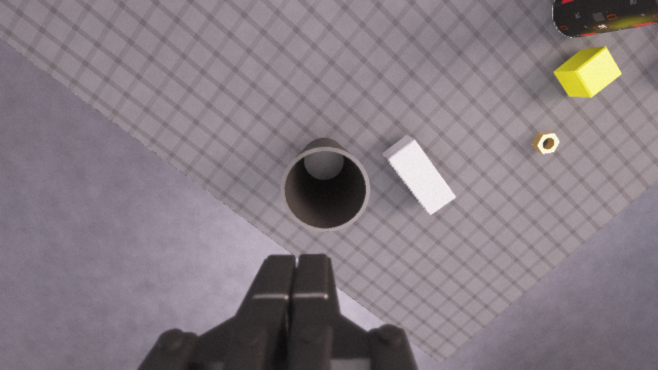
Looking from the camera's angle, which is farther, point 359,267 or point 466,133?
point 359,267

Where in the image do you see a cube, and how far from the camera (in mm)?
(587, 72), 294 mm

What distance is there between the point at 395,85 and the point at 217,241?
0.90 metres

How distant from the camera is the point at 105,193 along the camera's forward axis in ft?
3.31

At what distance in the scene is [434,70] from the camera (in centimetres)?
32.0

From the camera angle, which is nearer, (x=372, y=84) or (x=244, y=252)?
(x=372, y=84)

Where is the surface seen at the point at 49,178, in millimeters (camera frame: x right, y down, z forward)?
(-837, -20, 989)

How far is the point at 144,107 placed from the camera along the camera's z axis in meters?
0.32

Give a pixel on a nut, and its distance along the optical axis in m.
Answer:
[550,144], 0.340 m

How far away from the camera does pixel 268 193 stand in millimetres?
353

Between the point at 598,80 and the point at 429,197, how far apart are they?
181 millimetres

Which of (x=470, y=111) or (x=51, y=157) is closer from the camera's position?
(x=470, y=111)

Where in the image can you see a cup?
(325,187)

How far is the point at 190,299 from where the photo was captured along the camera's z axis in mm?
1127

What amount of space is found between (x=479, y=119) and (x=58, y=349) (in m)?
1.54

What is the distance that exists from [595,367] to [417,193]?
58.65 inches

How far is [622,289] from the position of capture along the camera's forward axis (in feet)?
3.80

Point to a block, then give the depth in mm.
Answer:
(418, 174), 319 mm

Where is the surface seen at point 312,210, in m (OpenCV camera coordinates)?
(-0.014, 0.021, 0.277)

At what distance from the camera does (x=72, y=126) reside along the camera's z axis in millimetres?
946

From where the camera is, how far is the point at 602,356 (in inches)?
49.02
